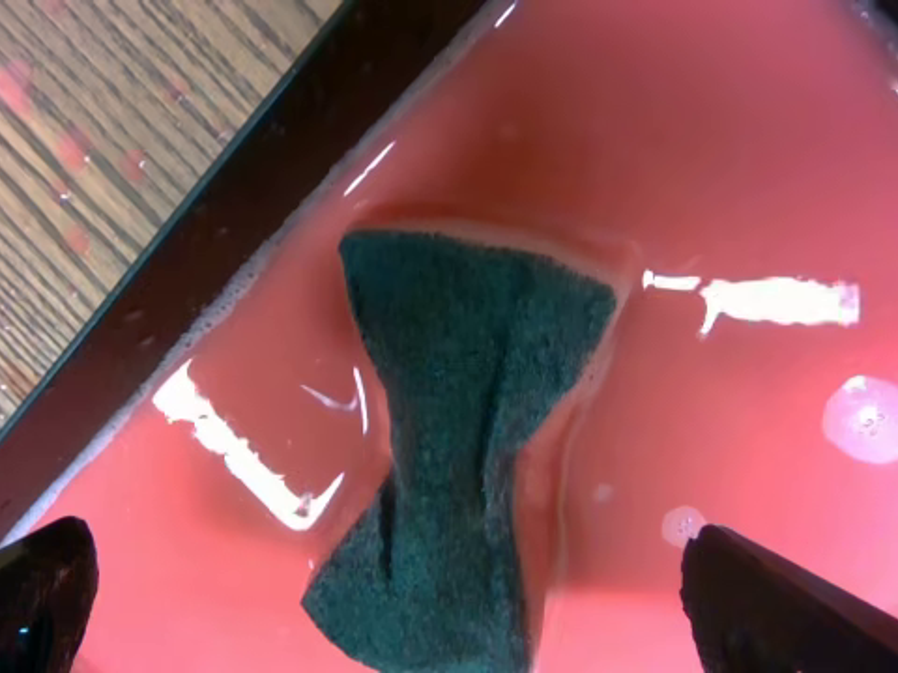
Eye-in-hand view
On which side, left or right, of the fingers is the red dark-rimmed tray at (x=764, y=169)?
right
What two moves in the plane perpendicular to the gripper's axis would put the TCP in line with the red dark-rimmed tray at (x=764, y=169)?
7 centimetres to the right, 5 centimetres up
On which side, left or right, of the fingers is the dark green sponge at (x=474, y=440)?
right
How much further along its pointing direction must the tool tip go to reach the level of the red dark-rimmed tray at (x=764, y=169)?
4 centimetres
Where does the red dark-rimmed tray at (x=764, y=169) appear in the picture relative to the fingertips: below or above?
above
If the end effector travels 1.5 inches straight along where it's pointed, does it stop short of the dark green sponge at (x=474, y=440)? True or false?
false
